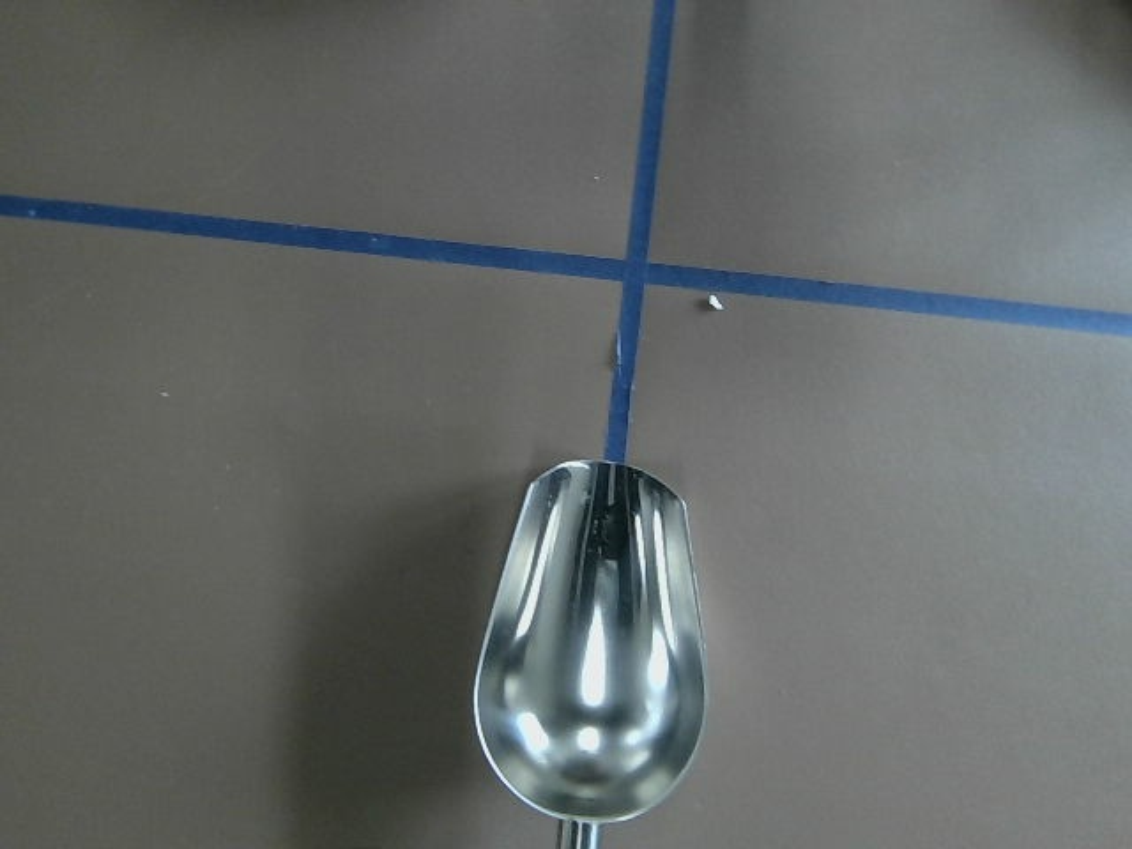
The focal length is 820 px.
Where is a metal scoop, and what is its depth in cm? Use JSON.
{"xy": [591, 694], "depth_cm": 35.4}
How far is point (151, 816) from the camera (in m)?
0.383
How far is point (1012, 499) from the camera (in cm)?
37.6
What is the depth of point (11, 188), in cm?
38.7
